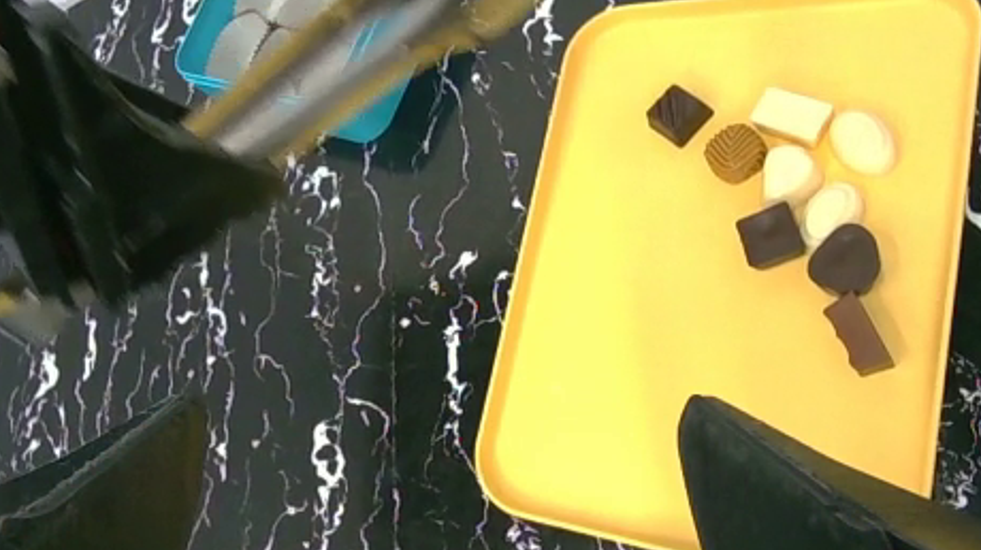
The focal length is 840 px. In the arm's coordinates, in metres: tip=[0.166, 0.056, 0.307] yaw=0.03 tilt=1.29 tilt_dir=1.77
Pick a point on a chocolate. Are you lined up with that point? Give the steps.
Chocolate: pixel (856, 331)
Spot straight below the gripper: (775, 546)
Error right in the image ≈ 0.053 m
Error up in the image ≈ 0.089 m
Image right, in the arm's axes = (cos(yaw), sin(yaw)) = (cos(0.03), sin(0.03)) = (1.000, 0.030)
Image up, in the arm's axes = (-sin(yaw), cos(yaw)) = (-0.030, 1.000)
Move = error right * image right + error up * image up = 0.053 * (1.000, 0.030) + 0.089 * (-0.030, 1.000) = (0.050, 0.091) m
Goal = tip + move = (0.166, 0.056) + (0.050, 0.091) = (0.216, 0.147) m
Length of the move = sqrt(0.050^2 + 0.091^2) = 0.104 m
Lined up (within 0.02 m)? 0.104 >= 0.02, so no
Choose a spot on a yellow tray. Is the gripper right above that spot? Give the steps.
Yellow tray: pixel (638, 312)
Spot straight below the gripper: (775, 546)
Error right in the image ≈ -0.052 m
Error up in the image ≈ 0.125 m
Image right, in the arm's axes = (cos(yaw), sin(yaw)) = (cos(0.03), sin(0.03)) = (1.000, 0.030)
Image up, in the arm's axes = (-sin(yaw), cos(yaw)) = (-0.030, 1.000)
Move = error right * image right + error up * image up = -0.052 * (1.000, 0.030) + 0.125 * (-0.030, 1.000) = (-0.056, 0.123) m
Goal = tip + move = (0.166, 0.056) + (-0.056, 0.123) = (0.110, 0.179) m
Length of the move = sqrt((-0.056)^2 + 0.123^2) = 0.135 m
Lined up (within 0.02 m)? 0.135 >= 0.02, so no
